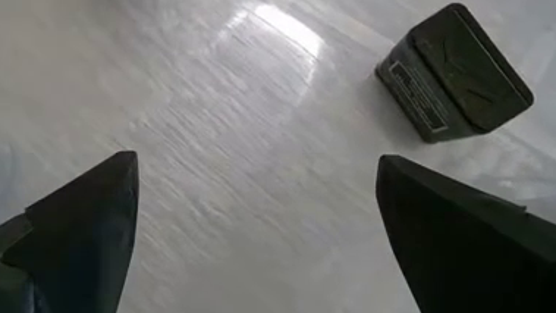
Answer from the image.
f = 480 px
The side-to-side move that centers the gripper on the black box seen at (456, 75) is 0.10 m right.
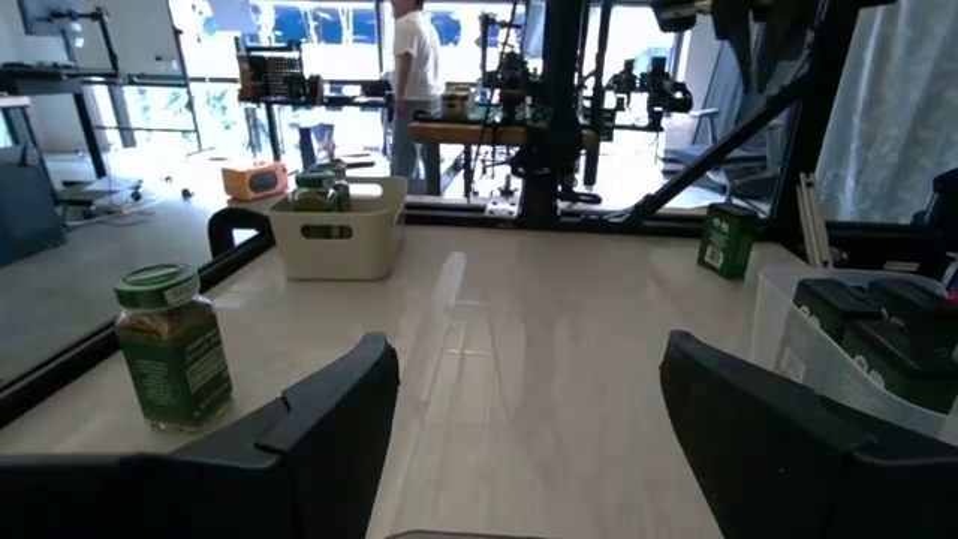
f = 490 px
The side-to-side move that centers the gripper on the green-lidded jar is 0.21 m left.
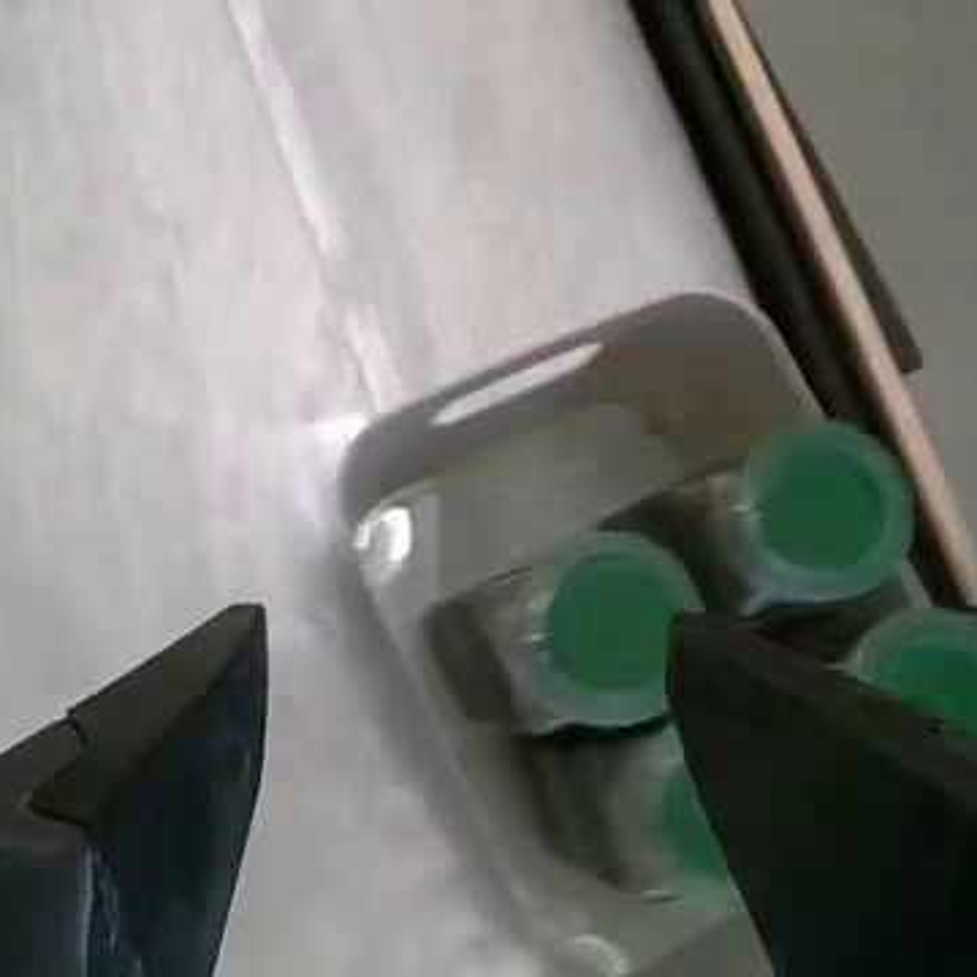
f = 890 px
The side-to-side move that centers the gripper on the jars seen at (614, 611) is 0.04 m right.
